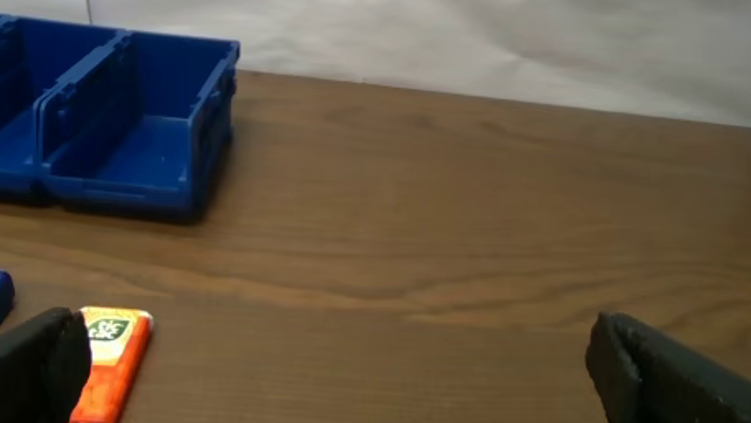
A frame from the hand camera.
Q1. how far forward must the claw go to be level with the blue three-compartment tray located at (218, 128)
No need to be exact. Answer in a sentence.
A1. The along-axis distance from the fingertips to the blue three-compartment tray located at (218, 128) works out to 0.30m.

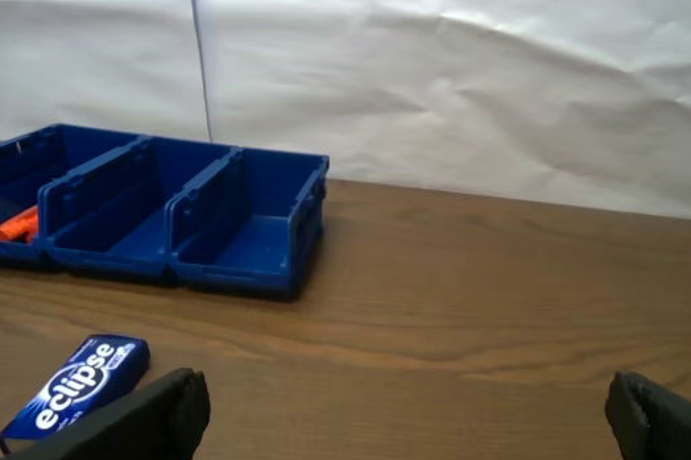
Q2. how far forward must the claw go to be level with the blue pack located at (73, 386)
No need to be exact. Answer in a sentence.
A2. The along-axis distance from the fingertips to the blue pack located at (73, 386) works out to 0.10m.

